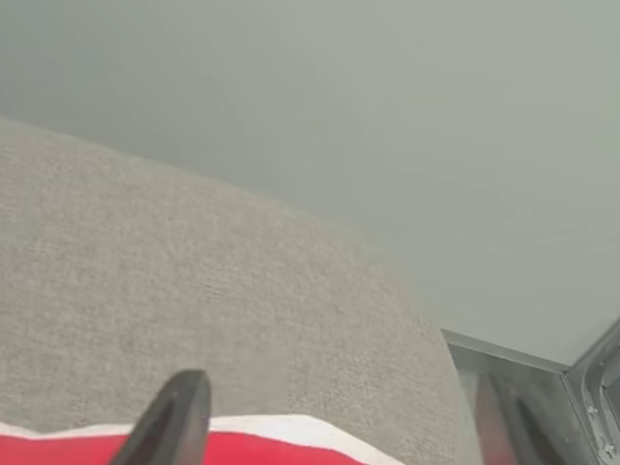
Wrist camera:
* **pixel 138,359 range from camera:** 9.3 in.
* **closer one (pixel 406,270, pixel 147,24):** Pixel 147,24.
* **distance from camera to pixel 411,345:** 12.5 in.
